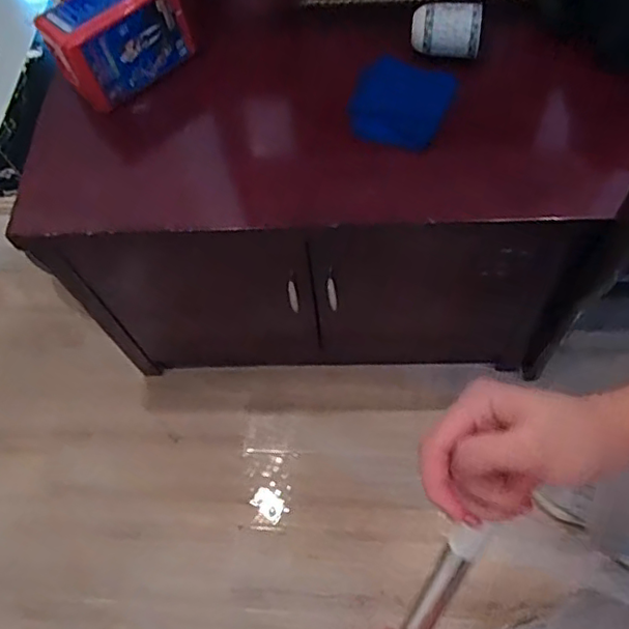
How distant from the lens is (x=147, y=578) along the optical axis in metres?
1.328

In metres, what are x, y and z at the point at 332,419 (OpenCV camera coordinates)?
(0.041, 0.244, 1.483)

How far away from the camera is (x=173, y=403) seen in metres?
1.478

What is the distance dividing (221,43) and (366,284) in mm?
651

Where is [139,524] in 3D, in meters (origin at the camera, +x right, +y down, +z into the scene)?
(-0.370, 0.444, 1.361)

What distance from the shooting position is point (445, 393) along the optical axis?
57.63 inches

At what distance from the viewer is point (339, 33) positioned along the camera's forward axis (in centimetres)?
122.5

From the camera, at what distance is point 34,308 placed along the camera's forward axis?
1.643 m

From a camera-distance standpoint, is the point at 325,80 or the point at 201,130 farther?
the point at 201,130

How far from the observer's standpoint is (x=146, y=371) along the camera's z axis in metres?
1.490

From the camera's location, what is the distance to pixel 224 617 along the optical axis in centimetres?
129.5

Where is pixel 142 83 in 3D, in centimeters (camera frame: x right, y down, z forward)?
(-29.0, -38.9, 105.1)

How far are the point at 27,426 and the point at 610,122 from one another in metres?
1.463

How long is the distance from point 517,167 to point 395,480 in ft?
2.382

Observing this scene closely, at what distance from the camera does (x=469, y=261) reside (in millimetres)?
1024

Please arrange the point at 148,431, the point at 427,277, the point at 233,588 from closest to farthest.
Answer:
the point at 427,277, the point at 233,588, the point at 148,431

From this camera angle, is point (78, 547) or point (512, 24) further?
point (78, 547)

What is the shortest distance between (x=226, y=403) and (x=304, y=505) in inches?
11.62

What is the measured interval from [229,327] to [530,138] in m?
0.739

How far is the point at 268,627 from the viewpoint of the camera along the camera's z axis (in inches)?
50.23

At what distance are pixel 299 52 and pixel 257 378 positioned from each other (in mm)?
742

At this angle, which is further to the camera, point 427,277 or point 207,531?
point 207,531

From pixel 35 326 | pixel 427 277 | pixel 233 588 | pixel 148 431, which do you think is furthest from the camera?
pixel 35 326
